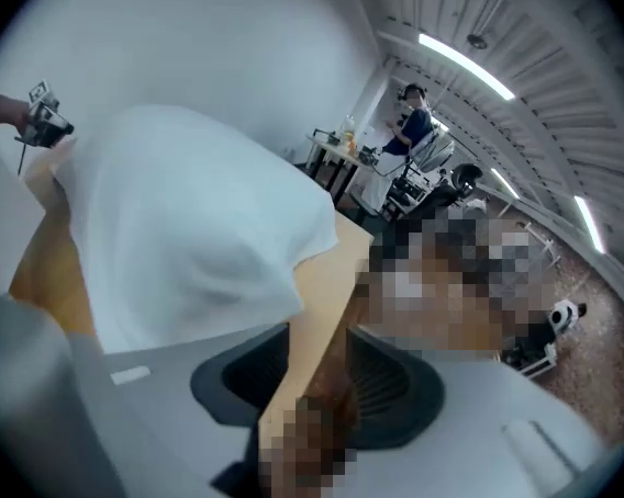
Question: Which is nearer in depth, the point at (327, 126) or the point at (419, 124)?
Answer: the point at (419, 124)

Question: Depth to the point at (337, 144), please. (in metres)
Answer: about 1.74 metres

Question: What's the distance between the point at (401, 159) and the point at (341, 294) in metres?
Answer: about 1.65 metres

